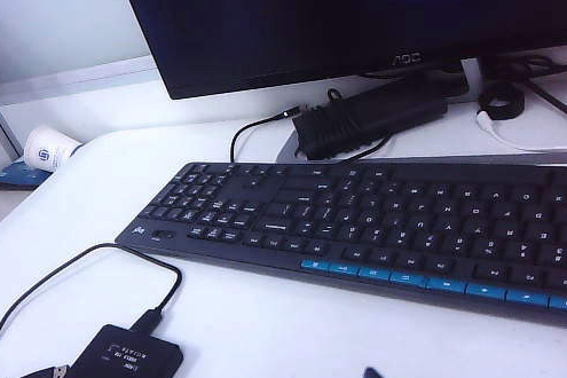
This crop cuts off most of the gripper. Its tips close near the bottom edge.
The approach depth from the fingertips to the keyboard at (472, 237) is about 0.224 meters.
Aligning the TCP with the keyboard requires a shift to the right.
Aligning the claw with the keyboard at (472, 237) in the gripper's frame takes 0.183 meters right and 0.142 meters down.
